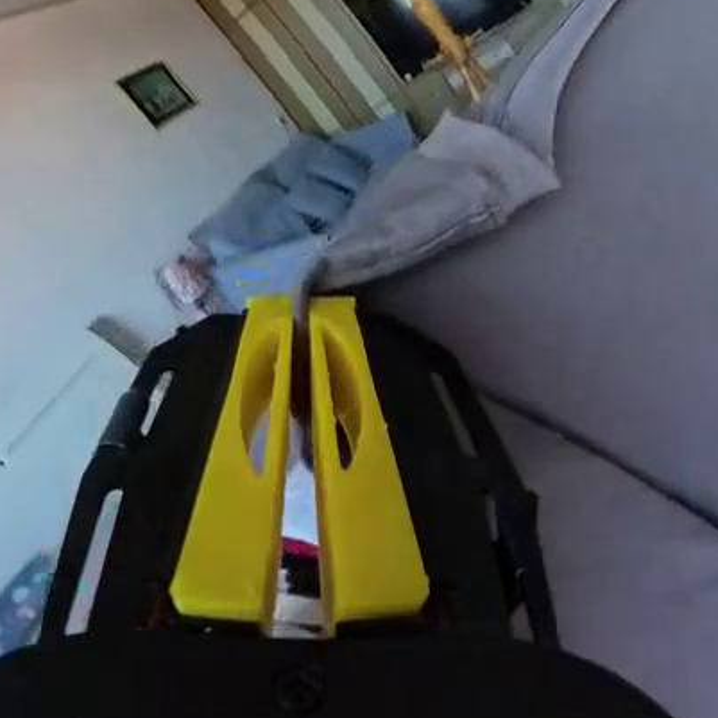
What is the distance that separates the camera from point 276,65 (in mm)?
3838

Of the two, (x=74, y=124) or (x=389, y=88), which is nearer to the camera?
(x=74, y=124)

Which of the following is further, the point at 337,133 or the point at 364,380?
the point at 337,133

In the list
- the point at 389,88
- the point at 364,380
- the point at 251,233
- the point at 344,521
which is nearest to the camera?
the point at 344,521

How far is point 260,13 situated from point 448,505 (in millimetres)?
4527

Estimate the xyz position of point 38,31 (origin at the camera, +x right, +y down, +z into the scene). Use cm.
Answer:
(-196.8, -205.4, 229.4)

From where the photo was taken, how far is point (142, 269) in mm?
2662

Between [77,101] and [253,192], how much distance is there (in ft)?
4.282

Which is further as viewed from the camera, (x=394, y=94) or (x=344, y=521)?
(x=394, y=94)

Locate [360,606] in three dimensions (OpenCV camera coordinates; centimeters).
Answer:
(0.1, 3.4, 6.6)

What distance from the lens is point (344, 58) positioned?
12.194 feet

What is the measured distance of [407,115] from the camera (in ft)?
12.804

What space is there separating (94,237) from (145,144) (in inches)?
32.35

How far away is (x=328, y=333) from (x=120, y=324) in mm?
2693

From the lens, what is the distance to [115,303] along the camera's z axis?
8.178 feet

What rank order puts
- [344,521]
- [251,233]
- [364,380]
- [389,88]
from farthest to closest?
1. [389,88]
2. [251,233]
3. [364,380]
4. [344,521]

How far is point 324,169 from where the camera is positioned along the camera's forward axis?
3.625 m

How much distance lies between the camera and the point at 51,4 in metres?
2.365

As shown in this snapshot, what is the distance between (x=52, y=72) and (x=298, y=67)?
7.046 ft

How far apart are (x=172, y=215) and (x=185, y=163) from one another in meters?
0.449

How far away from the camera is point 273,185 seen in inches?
131.41

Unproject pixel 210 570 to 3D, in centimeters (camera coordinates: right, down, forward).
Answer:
(-2.0, 3.0, 6.6)

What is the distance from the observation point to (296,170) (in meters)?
3.537
